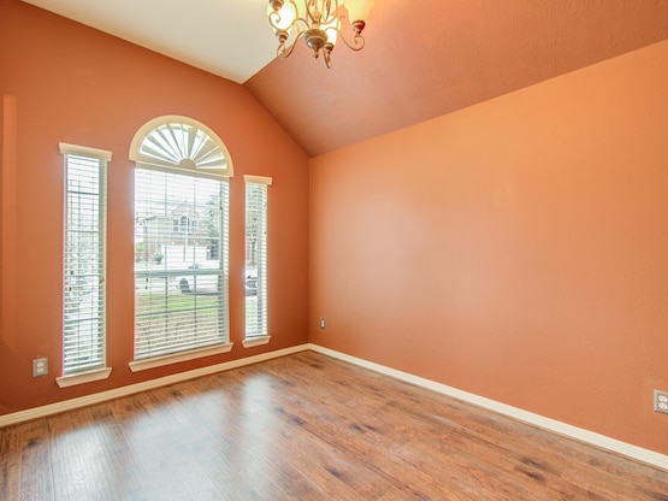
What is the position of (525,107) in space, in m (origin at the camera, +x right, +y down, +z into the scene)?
(1.48, -1.10, 2.60)

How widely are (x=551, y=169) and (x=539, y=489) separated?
206 cm

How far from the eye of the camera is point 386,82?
3029mm

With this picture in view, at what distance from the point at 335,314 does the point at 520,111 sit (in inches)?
111

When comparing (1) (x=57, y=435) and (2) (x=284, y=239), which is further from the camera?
(2) (x=284, y=239)

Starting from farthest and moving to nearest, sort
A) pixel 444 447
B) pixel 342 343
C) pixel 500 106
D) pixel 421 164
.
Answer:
pixel 342 343, pixel 421 164, pixel 500 106, pixel 444 447

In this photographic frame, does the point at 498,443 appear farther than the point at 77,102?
No

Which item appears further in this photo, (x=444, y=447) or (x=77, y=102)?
(x=77, y=102)

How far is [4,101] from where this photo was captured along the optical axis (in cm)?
248

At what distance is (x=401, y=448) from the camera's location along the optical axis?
2211 mm

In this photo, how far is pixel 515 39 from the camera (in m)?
2.33

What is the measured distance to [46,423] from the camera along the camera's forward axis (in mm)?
2530

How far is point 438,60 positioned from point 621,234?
1.81m

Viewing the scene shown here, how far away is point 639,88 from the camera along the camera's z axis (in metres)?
2.11

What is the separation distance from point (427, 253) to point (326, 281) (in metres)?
1.49

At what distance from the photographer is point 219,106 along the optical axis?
3.62 metres

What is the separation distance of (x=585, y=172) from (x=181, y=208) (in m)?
3.42

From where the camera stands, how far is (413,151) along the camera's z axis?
10.9ft

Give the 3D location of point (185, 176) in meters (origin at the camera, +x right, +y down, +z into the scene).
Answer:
(-1.49, -0.75, 3.41)

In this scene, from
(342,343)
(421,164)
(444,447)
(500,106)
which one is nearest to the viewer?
(444,447)

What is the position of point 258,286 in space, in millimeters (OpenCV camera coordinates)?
(-892, 418, 3969)

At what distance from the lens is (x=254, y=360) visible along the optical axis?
12.7ft

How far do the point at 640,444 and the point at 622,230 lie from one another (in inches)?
53.0
